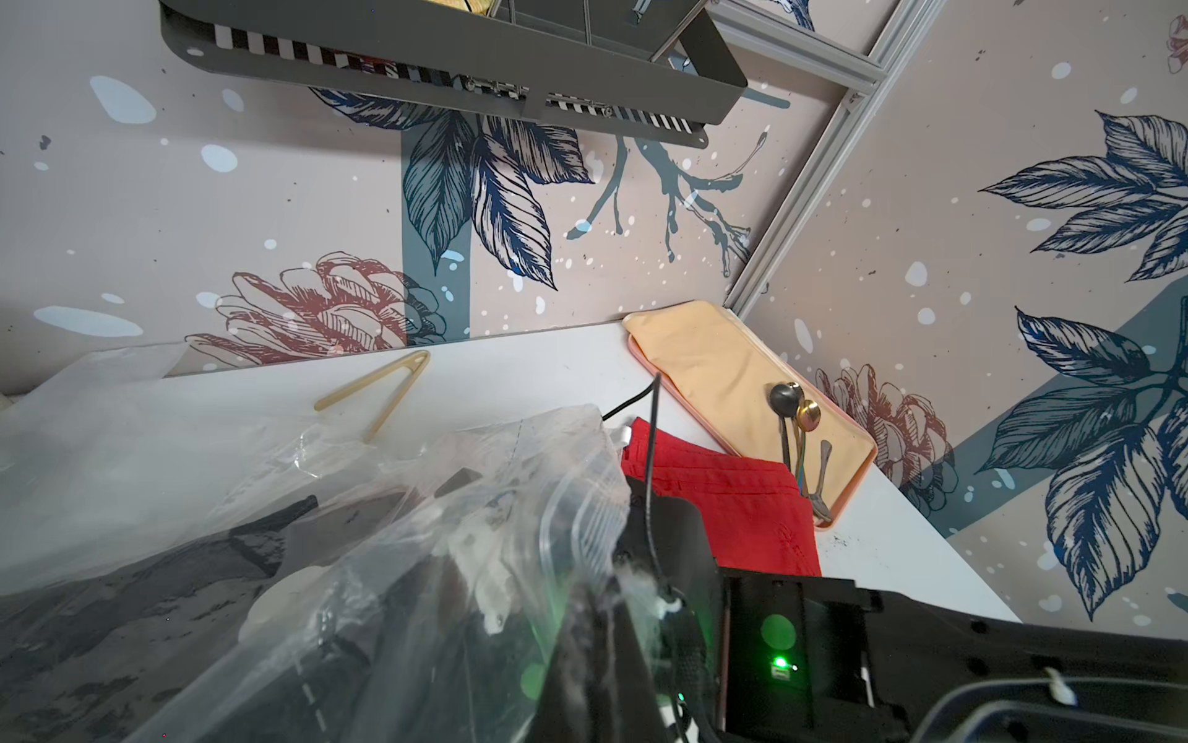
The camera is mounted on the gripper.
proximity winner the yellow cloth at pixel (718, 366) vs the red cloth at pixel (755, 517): the red cloth
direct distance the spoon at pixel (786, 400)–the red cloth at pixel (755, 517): 24.4 centimeters
